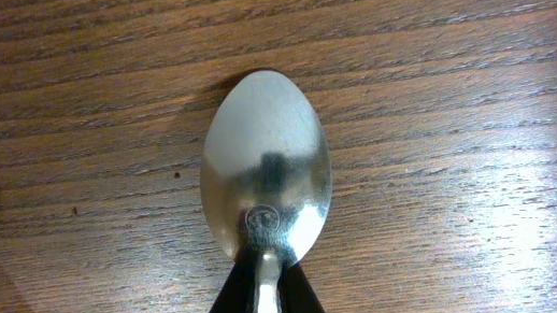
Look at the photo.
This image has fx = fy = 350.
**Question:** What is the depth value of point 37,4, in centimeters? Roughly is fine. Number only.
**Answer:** 7

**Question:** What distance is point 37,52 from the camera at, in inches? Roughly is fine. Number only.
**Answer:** 3

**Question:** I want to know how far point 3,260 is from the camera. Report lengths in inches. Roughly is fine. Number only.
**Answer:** 4

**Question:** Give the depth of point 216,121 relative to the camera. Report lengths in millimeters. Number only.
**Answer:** 76

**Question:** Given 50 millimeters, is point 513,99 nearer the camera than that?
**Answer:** No

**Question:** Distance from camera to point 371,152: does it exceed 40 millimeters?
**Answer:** Yes

